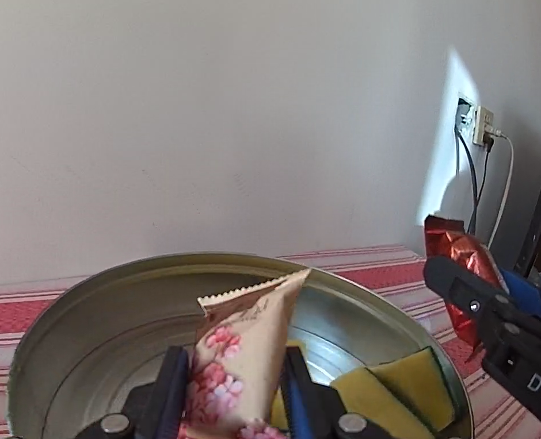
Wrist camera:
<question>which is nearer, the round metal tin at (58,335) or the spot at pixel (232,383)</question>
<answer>The spot at pixel (232,383).</answer>
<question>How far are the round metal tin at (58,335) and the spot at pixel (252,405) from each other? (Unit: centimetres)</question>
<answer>15.6 centimetres.</answer>
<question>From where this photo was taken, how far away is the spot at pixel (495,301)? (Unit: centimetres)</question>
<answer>13.5 centimetres.</answer>
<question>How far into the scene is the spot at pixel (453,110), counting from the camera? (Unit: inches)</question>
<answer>23.7 inches.</answer>
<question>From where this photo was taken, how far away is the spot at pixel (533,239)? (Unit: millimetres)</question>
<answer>644 millimetres.</answer>
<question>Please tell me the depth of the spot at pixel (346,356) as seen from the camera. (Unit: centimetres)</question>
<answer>28.3 centimetres.</answer>
